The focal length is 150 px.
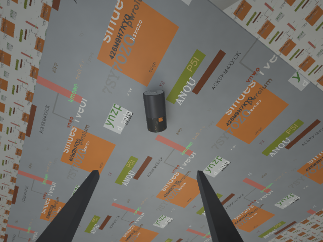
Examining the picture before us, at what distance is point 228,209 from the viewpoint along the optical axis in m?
0.373

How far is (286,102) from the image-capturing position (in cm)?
24.8

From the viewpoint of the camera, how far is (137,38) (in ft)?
0.674

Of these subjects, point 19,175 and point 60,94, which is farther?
point 19,175

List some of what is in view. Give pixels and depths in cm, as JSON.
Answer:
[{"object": "battery", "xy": [155, 110], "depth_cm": 21.8}]

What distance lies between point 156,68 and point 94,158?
216mm

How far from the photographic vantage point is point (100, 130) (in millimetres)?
270

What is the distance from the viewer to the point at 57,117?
0.846 feet

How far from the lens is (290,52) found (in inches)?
40.91

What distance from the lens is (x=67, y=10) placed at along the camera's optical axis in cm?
19.1

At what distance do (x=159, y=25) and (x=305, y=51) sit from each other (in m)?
1.365

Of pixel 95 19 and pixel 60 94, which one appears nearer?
pixel 95 19

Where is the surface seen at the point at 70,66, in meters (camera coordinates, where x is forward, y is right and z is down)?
(0.221, -0.137, -0.081)

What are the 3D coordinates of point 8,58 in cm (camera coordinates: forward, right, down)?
(104.6, -108.5, -44.3)

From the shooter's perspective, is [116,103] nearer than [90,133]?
Yes

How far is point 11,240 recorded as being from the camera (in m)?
0.430

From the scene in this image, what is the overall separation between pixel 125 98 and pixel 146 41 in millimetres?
91

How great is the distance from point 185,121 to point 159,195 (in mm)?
201
